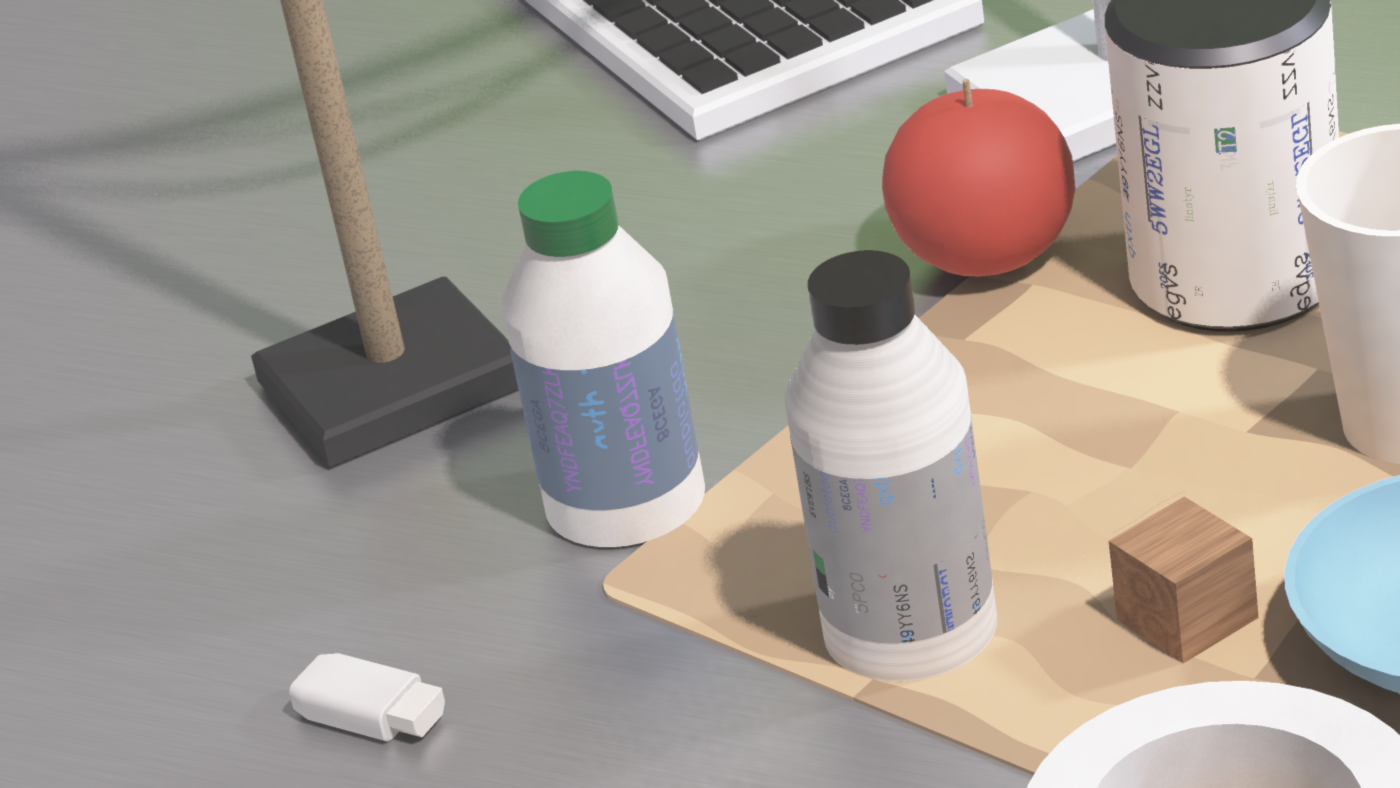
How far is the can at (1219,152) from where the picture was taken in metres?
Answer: Close to 1.188 m.
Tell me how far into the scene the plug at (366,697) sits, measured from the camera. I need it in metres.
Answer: Close to 1.121 m.
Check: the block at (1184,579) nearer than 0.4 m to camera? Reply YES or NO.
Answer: NO
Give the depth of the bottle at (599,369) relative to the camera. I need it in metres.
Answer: That's 1.145 m.
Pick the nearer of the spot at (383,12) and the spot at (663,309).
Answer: The spot at (663,309) is nearer the lens.
